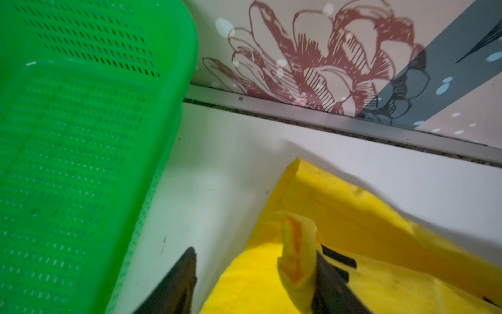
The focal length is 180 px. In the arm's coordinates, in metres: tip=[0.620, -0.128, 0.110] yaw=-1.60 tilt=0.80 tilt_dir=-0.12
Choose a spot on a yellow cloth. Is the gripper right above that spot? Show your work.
Yellow cloth: at (415, 274)
Spot straight below the gripper: (239, 237)
Offset right in the picture ~ 0.160 m
Offset up in the picture ~ -0.028 m
Picture right, in the arm's axes = (cos(yaw), sin(yaw)) = (cos(-1.60), sin(-1.60)) = (-0.029, -1.000)
Picture up, in the arm's axes = (-sin(yaw), cos(yaw)) = (1.000, -0.029)
Move = offset right * picture right + offset up * picture up = 0.160 * (-0.029, -1.000) + (-0.028) * (1.000, -0.029) = (-0.033, -0.159) m
Goal = tip + move = (0.620, -0.128) + (-0.033, -0.159) = (0.587, -0.287) m
Distance to move = sqrt((-0.033)**2 + (-0.159)**2) = 0.162 m
Lined up (within 0.02 m)? 0.162 >= 0.02, so no
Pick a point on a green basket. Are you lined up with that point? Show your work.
Green basket: at (98, 60)
Spot straight below the gripper: (239, 237)
Offset right in the picture ~ -0.164 m
Offset up in the picture ~ 0.175 m
Picture right, in the arm's axes = (cos(yaw), sin(yaw)) = (cos(-1.60), sin(-1.60)) = (-0.029, -1.000)
Picture up, in the arm's axes = (-sin(yaw), cos(yaw)) = (1.000, -0.029)
Move = offset right * picture right + offset up * picture up = -0.164 * (-0.029, -1.000) + 0.175 * (1.000, -0.029) = (0.180, 0.159) m
Goal = tip + move = (0.620, -0.128) + (0.180, 0.159) = (0.800, 0.031) m
Distance to move = sqrt(0.180**2 + 0.159**2) = 0.240 m
Lined up (within 0.02 m)? 0.240 >= 0.02, so no
